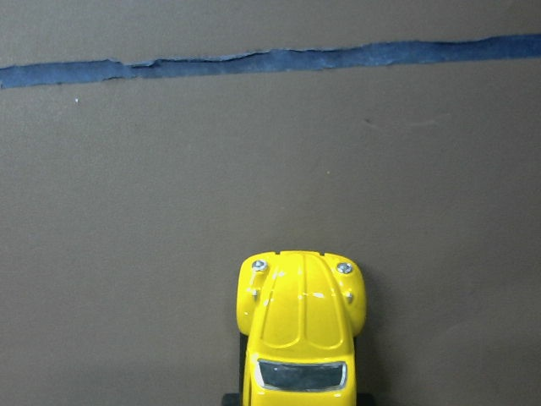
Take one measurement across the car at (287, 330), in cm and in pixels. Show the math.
Actual span ≈ 4.1 cm
Edges: (237, 325), (354, 337)
Apparent span = √((354 − 237)² + (337 − 325)²) = 118 px
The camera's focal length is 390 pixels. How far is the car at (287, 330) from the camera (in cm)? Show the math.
Distance from the camera = focal length × actual span ÷ apparent span = 390 × 4.1 ÷ 118 = 13.6 cm
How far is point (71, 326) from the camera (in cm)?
16.8
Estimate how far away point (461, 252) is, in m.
0.160
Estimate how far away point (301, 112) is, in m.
0.162
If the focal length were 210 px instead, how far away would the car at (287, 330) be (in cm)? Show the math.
Distance from the camera = focal length × actual span ÷ apparent span = 210 × 4.1 ÷ 118 = 7.3 cm
